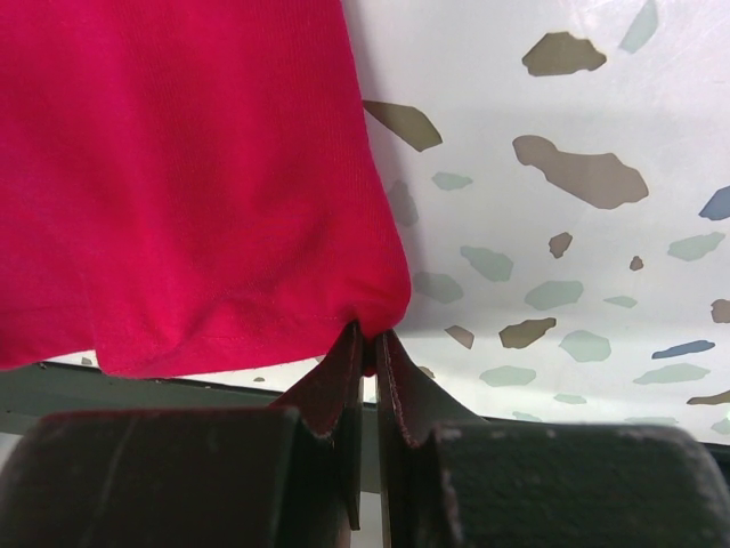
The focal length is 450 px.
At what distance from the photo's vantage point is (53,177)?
0.381 feet

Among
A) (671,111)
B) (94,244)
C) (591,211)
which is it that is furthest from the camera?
(94,244)

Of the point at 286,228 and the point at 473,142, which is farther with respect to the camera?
the point at 286,228

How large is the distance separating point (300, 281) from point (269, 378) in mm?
80

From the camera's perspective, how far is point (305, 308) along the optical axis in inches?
5.44

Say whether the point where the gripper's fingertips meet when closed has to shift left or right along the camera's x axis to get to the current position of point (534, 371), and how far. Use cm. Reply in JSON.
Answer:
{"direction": "right", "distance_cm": 5.8}

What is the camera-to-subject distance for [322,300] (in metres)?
0.13

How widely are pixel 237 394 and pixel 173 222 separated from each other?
11.6 centimetres

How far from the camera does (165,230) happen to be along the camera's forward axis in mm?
119

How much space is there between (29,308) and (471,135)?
16.9cm

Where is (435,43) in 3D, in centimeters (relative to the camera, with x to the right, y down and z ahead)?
(1.1, -4.3, 8.0)

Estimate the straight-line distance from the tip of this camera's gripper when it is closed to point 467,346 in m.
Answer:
0.03

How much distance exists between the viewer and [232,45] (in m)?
0.09

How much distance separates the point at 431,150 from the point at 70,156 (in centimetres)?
9.0

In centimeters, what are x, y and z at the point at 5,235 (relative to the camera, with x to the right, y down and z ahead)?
(-11.4, -1.4, 13.7)

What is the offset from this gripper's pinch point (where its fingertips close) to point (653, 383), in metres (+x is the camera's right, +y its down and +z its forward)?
(0.096, 0.017, 0.001)

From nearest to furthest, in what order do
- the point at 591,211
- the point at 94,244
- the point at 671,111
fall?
the point at 671,111
the point at 591,211
the point at 94,244

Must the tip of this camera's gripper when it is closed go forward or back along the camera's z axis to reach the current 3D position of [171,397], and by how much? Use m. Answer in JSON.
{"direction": "forward", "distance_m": 0.072}

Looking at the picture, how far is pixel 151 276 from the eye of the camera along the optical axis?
0.448ft

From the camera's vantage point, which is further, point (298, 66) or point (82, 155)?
point (82, 155)

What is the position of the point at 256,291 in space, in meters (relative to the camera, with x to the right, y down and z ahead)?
(-0.035, 0.003, 0.134)

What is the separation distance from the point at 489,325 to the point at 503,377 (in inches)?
1.27

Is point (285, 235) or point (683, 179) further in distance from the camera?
point (285, 235)

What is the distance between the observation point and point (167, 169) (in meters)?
0.11

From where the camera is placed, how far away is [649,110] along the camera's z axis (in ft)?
0.27

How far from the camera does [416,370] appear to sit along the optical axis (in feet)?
0.34
